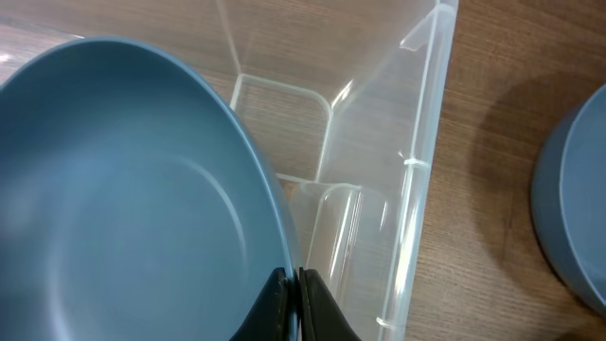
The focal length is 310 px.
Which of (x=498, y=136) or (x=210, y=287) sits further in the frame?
(x=498, y=136)

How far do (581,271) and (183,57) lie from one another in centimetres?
31.2

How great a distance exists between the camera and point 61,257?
0.580ft

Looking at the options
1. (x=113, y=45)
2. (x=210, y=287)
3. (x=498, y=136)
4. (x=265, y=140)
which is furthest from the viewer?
(x=498, y=136)

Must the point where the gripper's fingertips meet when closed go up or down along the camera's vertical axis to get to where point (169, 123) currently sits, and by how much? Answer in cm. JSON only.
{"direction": "up", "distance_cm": 5.9}

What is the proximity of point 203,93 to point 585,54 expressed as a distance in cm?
33.2

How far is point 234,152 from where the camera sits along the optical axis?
0.150 meters

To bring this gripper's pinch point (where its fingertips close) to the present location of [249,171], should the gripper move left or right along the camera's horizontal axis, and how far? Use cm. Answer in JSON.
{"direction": "left", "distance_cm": 2.4}

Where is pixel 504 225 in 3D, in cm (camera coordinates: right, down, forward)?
(16.2, 4.5, 24.1)

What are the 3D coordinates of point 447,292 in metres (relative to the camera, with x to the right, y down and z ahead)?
(0.111, 0.092, 0.229)

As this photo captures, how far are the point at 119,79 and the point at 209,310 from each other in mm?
124

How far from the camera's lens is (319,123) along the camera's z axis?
23.6 centimetres

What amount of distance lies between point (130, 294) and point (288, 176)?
0.400 feet

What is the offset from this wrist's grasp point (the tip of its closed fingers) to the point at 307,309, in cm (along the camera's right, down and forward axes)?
(0.2, -0.4, -2.8)

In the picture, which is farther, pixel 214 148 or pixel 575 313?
pixel 575 313

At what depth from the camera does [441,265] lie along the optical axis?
0.231 m

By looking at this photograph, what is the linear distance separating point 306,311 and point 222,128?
0.105 m

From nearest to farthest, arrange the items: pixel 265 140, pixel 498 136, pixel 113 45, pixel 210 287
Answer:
pixel 113 45 → pixel 210 287 → pixel 265 140 → pixel 498 136

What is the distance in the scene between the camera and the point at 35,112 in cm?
15.7

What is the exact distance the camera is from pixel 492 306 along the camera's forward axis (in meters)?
0.231

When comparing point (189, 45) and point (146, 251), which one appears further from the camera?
point (189, 45)

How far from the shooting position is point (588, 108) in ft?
0.778

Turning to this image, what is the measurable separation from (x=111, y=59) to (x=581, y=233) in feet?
1.142

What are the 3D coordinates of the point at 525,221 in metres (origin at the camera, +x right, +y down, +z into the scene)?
(0.180, 0.042, 0.244)

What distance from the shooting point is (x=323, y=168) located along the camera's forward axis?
0.761 feet

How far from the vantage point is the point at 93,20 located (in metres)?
0.221

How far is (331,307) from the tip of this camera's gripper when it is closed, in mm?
29
